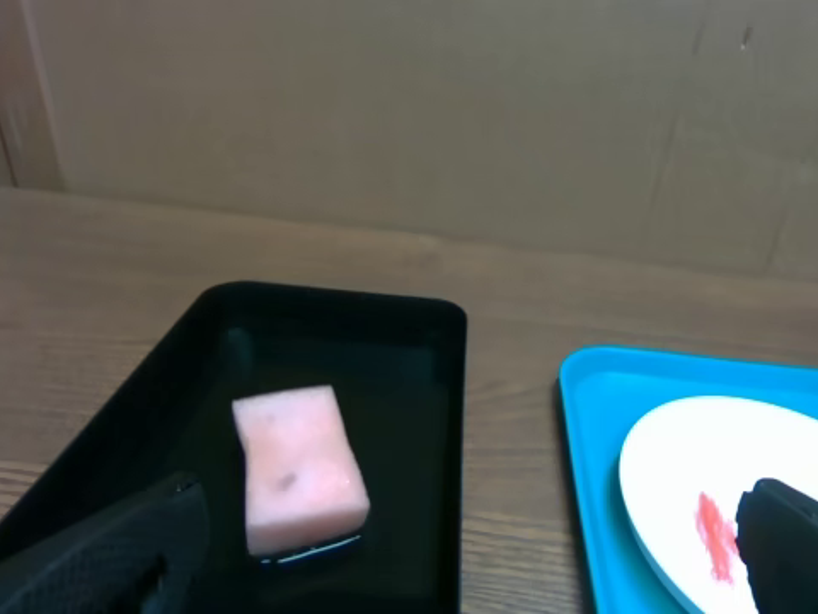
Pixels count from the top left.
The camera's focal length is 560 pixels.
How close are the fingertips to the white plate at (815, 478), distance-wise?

33.2 centimeters

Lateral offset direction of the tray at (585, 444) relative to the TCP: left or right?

right

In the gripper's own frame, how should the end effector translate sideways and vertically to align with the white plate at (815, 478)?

right: 21.1 centimeters, down: 17.2 centimeters

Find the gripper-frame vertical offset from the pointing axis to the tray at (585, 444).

down: 16.1 centimeters

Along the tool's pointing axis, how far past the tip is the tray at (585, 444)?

21.0 centimeters

